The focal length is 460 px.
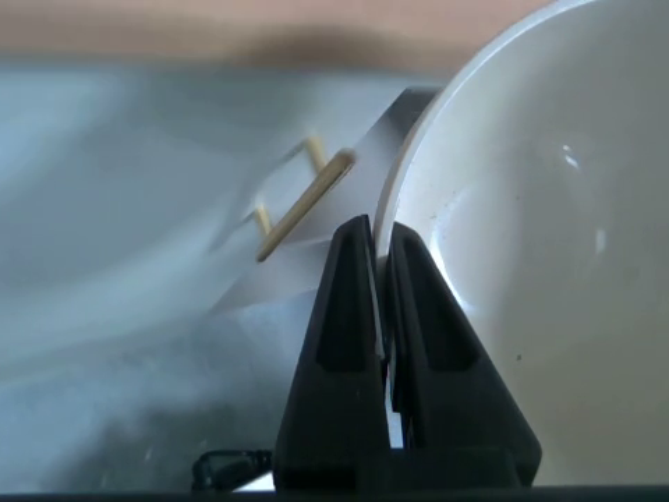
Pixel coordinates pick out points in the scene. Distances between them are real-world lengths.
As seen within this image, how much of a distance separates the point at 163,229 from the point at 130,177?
74 mm

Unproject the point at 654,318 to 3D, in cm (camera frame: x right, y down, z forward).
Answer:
(11.3, 2.4, 15.6)

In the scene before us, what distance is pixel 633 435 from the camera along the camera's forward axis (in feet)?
0.47

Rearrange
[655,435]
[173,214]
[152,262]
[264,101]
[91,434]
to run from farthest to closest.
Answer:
1. [91,434]
2. [152,262]
3. [173,214]
4. [264,101]
5. [655,435]

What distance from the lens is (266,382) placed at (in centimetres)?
87.1

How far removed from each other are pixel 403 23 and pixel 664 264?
125mm

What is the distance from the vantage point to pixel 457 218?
15.4 centimetres

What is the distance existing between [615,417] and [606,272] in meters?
0.05

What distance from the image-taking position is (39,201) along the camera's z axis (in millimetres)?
183

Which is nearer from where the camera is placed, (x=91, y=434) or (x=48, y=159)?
(x=48, y=159)

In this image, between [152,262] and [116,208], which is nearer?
[116,208]

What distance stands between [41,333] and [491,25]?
39.1cm

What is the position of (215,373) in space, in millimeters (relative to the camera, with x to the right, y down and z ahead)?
(-217, 223, 833)

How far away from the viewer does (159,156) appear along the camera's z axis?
0.19m

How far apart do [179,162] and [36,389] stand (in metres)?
0.69

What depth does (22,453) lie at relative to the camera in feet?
2.20

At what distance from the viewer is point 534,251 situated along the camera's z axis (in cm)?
16.2

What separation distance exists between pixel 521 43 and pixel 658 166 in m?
0.07

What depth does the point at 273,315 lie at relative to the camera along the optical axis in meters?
0.91

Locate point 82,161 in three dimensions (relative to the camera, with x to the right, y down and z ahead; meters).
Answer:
(-0.093, -0.033, 0.170)

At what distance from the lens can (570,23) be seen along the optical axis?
115 mm

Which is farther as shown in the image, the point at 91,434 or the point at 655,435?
the point at 91,434

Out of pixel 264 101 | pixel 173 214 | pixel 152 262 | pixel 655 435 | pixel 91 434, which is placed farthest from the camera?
pixel 91 434
